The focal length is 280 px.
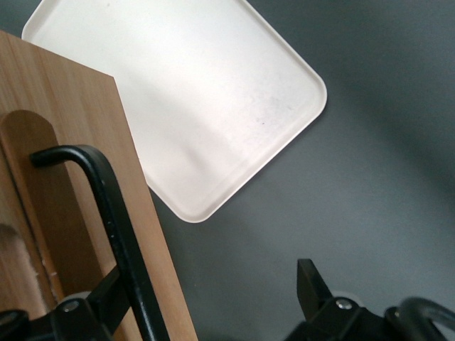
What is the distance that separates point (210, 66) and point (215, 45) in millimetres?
28

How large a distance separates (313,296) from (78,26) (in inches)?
18.11

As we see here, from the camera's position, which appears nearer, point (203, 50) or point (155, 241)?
point (155, 241)

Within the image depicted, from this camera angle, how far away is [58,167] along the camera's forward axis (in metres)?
0.145

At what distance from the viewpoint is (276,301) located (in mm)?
408

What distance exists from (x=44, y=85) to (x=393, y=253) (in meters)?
0.426

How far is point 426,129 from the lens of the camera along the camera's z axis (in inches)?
13.52

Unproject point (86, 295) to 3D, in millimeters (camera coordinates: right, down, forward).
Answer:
(-60, 52, 114)

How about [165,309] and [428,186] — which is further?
[428,186]

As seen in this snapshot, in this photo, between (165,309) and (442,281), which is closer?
(165,309)

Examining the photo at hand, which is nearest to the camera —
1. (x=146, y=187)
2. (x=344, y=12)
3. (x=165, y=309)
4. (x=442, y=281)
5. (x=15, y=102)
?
(x=15, y=102)

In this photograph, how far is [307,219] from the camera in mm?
384

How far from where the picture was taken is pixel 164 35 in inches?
14.75

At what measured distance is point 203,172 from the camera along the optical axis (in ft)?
1.298

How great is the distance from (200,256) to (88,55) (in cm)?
34.1

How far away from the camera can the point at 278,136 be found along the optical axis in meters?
0.373

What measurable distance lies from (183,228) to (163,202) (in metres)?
0.050

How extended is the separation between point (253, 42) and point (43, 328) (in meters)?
0.360

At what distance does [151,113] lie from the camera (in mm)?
395

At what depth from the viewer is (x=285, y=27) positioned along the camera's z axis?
35.1 cm

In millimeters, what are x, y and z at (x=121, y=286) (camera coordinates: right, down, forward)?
(-50, 53, 124)

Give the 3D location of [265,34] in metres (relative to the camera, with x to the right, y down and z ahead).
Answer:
(0.045, -0.179, 0.355)

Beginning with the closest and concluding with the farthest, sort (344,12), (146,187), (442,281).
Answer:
(146,187) → (344,12) → (442,281)
